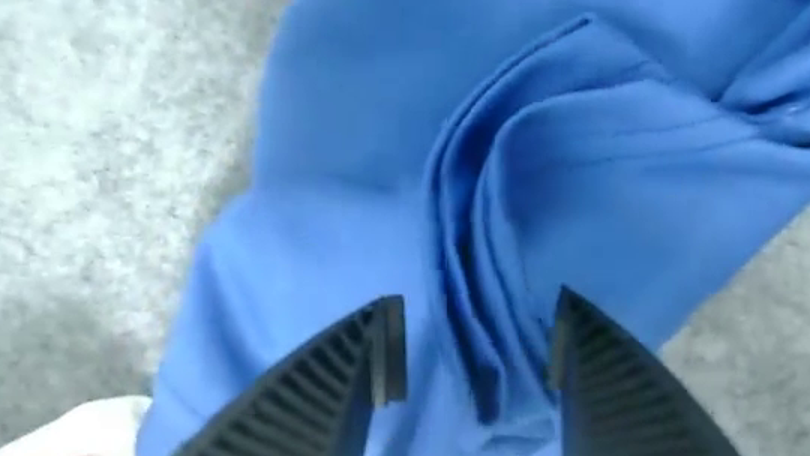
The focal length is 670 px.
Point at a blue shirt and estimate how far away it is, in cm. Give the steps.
Pixel: (567, 63)
Endpoints: (266, 64), (771, 236)
Apparent size = √((771 - 266)² + (236 - 64)²) = 533 px
Actual size ≈ 12.6 cm
Distance from the camera = focal length × actual size / apparent size = 670 × 12.6 / 533 = 15.8 cm
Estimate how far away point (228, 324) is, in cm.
15.8
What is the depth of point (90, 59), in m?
0.19
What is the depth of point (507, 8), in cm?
16.1
